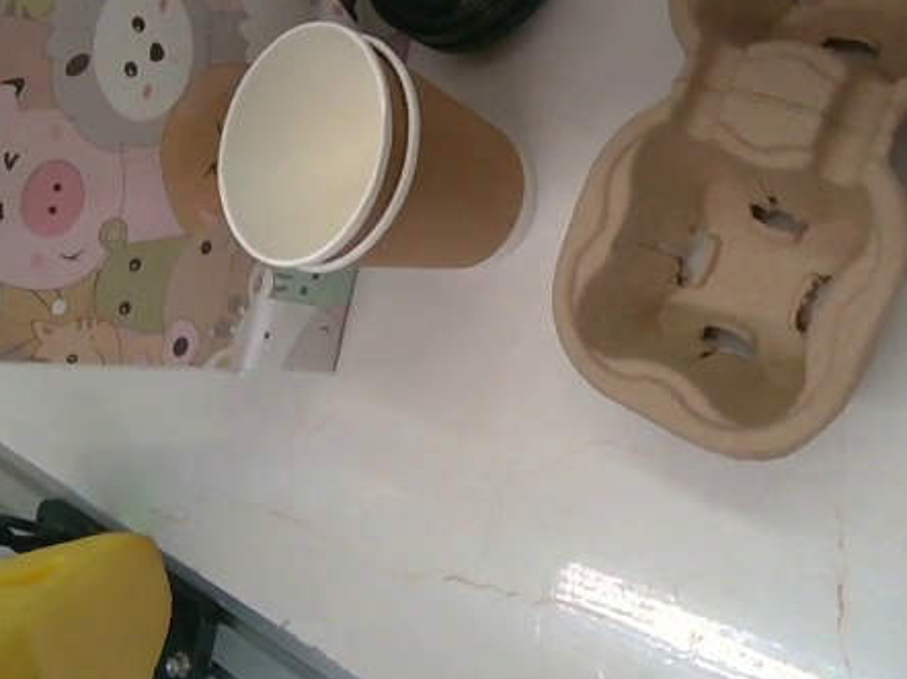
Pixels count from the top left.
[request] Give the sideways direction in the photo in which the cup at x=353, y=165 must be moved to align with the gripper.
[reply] Right.
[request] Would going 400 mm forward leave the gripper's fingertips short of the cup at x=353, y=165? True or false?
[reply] False.
